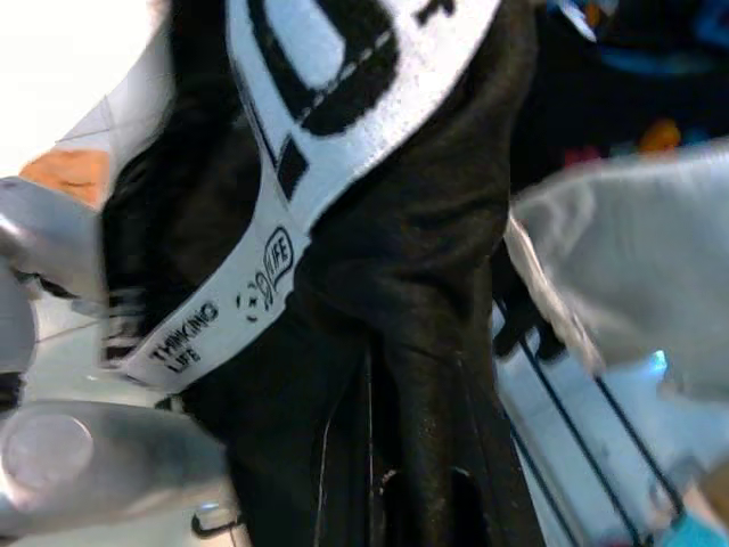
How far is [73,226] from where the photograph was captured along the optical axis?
1.387 ft

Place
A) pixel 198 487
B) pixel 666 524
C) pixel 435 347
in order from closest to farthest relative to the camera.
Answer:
pixel 435 347
pixel 198 487
pixel 666 524

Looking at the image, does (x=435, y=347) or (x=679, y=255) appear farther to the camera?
(x=679, y=255)

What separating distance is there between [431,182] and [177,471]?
42.2 cm

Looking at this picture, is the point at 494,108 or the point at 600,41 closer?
the point at 494,108

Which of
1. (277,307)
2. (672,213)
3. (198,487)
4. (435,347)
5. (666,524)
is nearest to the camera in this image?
(435,347)

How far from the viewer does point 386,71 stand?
7.6cm

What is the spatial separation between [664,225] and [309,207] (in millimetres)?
310

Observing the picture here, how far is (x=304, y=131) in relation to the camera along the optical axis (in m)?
0.088

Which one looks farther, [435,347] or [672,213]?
[672,213]

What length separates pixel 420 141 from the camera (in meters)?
0.079

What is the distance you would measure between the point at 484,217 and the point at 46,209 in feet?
1.474

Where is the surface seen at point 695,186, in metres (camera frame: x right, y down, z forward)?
(0.212, -0.052, 0.292)

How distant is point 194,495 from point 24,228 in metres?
0.285

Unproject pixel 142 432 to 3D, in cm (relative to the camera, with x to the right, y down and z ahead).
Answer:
(-18.7, 13.9, 39.0)

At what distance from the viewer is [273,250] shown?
0.158 meters

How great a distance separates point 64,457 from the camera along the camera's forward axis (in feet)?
1.103

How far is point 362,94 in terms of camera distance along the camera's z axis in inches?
3.06

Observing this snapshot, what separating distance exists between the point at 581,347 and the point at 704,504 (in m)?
0.721

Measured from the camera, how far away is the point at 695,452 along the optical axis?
93.5cm

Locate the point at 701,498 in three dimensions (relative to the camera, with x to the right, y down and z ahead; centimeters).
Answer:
(64.0, 43.6, 87.1)

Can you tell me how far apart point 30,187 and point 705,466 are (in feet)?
3.971

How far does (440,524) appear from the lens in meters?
0.063
